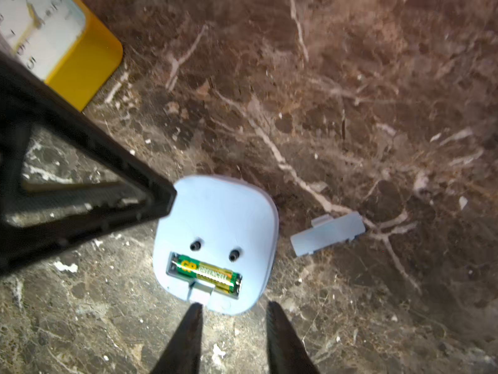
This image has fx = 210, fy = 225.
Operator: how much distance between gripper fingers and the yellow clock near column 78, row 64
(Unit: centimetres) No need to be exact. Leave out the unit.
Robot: 24
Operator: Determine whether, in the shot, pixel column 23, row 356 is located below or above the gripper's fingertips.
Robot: below
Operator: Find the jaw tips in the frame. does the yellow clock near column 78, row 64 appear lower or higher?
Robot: higher
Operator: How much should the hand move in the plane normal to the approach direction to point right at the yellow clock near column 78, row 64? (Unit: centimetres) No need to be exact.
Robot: left 15 / up 10
